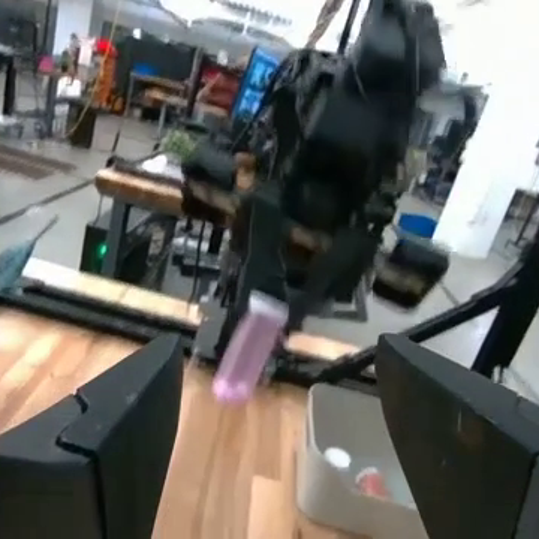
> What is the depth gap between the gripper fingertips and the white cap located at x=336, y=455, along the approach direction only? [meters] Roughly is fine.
I'd say 0.30 m.
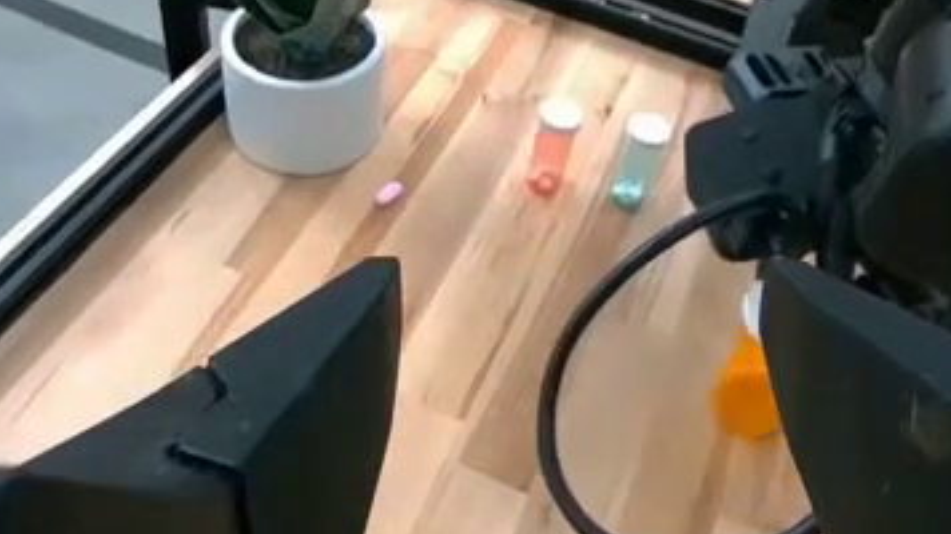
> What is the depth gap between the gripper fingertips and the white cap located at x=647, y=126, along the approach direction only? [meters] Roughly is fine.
I'd say 0.43 m.
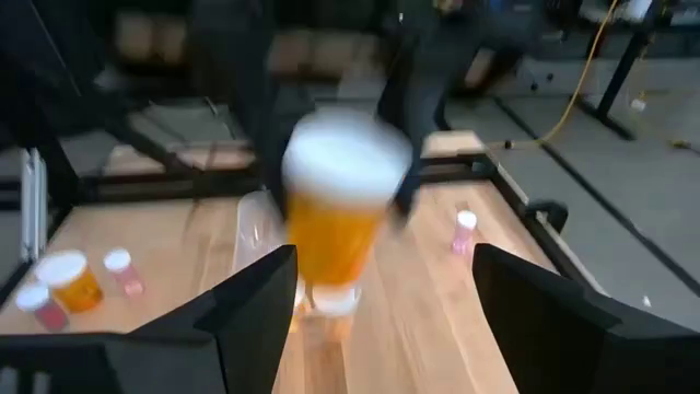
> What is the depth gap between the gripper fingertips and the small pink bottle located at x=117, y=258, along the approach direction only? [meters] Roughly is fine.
I'd say 0.27 m.
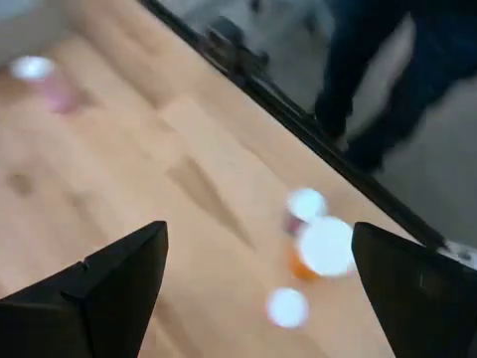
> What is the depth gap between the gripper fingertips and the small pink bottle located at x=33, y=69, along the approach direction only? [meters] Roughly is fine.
I'd say 0.23 m.
